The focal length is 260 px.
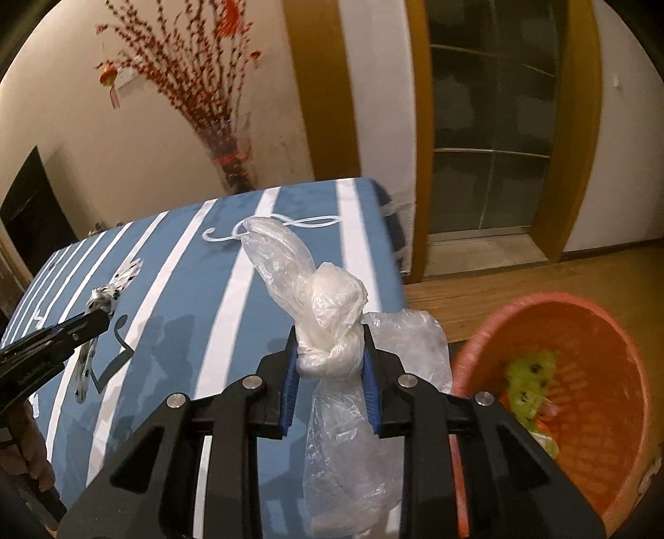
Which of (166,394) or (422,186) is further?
(422,186)

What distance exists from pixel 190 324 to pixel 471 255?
1416 millimetres

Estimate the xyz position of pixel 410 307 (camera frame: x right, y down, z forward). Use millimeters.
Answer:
(358, 170, 1131)

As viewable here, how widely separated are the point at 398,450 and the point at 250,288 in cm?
21.5

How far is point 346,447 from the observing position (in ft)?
0.302

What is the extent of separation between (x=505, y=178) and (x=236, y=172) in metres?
1.332

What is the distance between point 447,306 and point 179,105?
4.012ft

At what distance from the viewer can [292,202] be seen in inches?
15.39

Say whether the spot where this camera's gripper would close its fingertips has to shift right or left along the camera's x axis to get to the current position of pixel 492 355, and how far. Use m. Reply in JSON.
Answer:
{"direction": "right", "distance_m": 0.177}

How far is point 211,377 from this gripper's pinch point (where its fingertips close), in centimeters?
13.3

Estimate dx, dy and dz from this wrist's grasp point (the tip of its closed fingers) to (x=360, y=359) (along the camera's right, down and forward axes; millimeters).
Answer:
(10, -1, -31)

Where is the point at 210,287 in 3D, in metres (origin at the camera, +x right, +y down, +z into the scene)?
(-0.140, 0.020, 0.272)

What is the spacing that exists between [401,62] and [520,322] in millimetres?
769

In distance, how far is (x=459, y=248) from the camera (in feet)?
4.419

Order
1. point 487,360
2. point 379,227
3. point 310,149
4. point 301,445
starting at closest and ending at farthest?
point 301,445 → point 487,360 → point 379,227 → point 310,149

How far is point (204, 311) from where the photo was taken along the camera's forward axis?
0.246 meters

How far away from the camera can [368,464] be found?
87 mm

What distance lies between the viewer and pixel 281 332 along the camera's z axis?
8.59 inches

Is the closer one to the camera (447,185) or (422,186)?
(422,186)

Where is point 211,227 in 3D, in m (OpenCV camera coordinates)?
(-0.193, -0.069, 0.377)

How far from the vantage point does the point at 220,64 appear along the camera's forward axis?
1.156 feet

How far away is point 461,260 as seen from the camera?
50.38 inches

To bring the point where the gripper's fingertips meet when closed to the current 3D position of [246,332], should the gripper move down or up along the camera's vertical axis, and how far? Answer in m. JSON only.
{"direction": "down", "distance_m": 0.021}

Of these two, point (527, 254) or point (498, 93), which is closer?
point (498, 93)

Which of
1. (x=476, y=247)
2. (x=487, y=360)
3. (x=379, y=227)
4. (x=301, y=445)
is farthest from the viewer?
(x=476, y=247)

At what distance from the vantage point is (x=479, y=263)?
1.241 m

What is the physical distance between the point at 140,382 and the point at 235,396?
213mm
